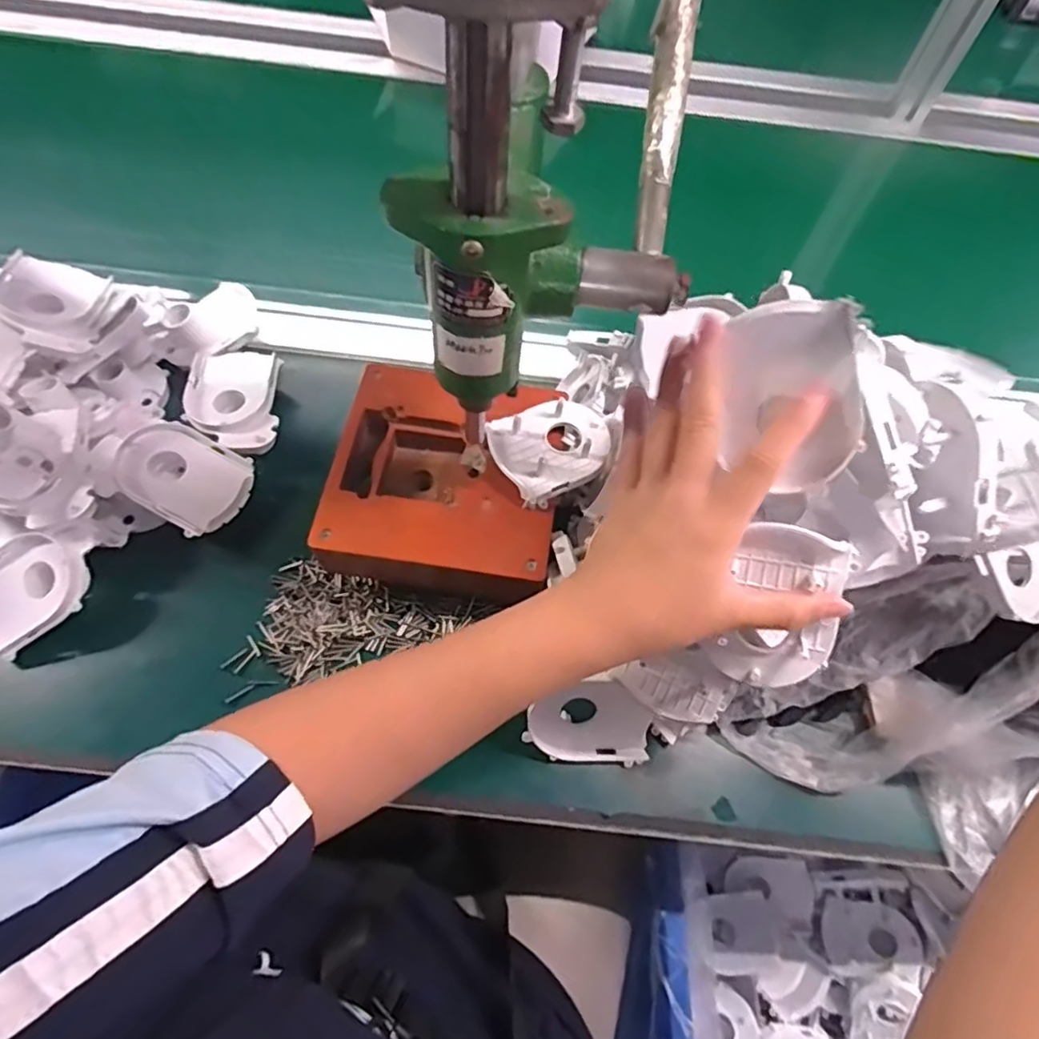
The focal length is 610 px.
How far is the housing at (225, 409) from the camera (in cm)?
48.1
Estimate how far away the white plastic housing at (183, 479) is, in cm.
44.7
